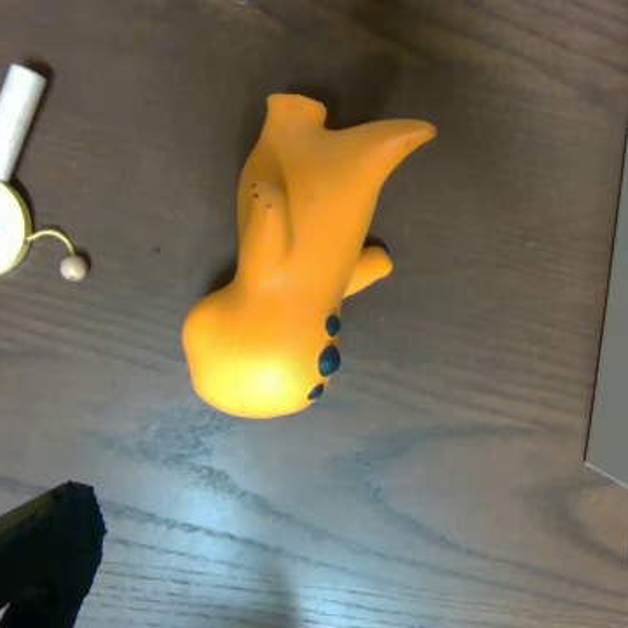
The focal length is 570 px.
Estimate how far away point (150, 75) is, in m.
0.28
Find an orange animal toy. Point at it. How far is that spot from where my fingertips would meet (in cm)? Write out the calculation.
Where the fingertips would meet: pixel (354, 515), depth ~ 9.5 cm
Orange animal toy: pixel (260, 334), depth ~ 22.8 cm
Ahead = object depth - fingertip depth = 22.8 - 9.5 = 13.3 cm
Right of the fingertips ~ -3.9 cm
Down from the fingertips ~ -2.6 cm
Total distance = sqrt(ahead**2 + right**2 + down**2) = sqrt(13.3**2 + (-3.9)**2 + (-2.6)**2) = 14.1 cm
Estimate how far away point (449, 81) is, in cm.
29.8
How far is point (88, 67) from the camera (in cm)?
27.4
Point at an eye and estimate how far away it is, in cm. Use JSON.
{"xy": [330, 356], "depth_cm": 23.6}
